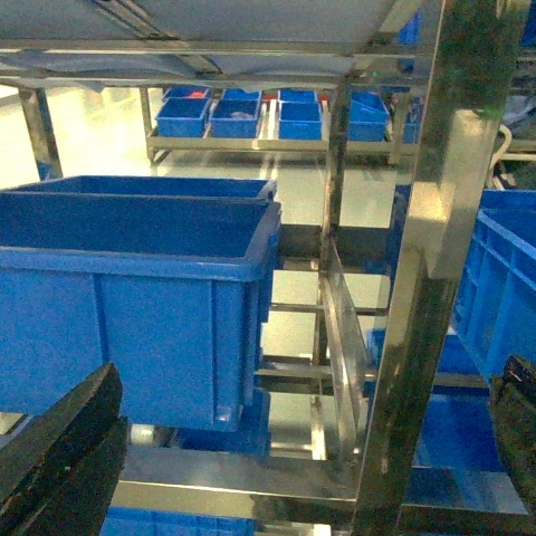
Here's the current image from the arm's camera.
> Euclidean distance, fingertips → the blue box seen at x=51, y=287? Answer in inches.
13.9 in.
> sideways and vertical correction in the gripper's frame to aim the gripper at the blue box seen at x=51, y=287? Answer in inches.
Left by 7.7 in, down by 5.4 in.
